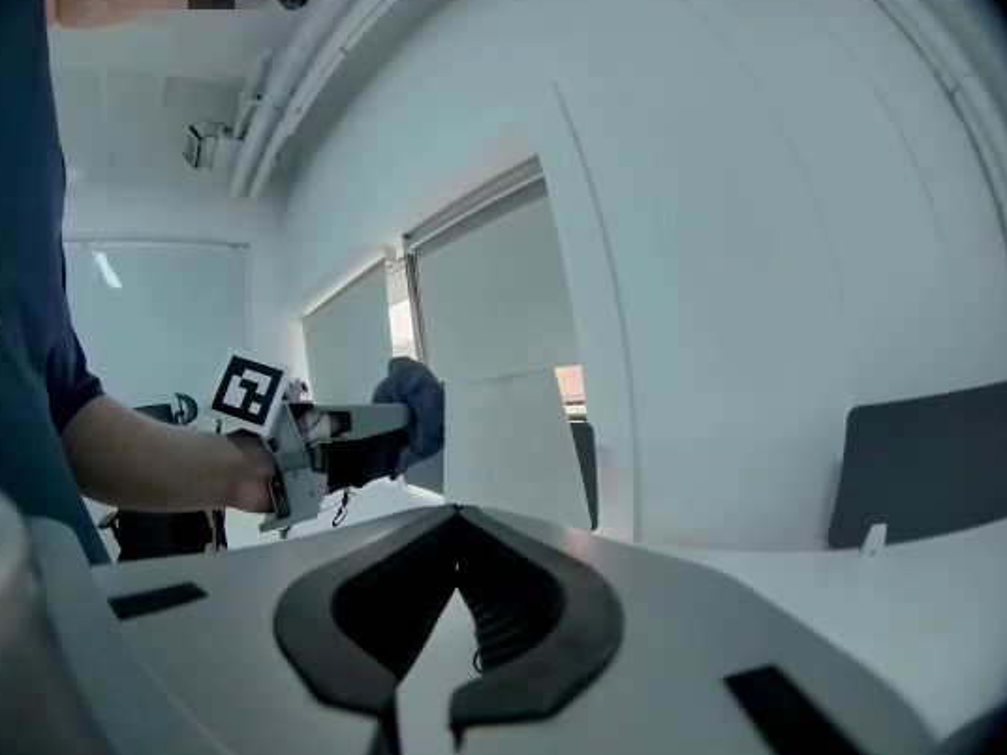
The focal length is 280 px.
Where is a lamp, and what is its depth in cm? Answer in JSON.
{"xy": [515, 447], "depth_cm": 24.6}
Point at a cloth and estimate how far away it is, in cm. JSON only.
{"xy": [419, 408], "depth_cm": 29.7}
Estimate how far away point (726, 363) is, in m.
0.411
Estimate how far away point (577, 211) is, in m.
0.554
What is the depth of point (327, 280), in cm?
152.0
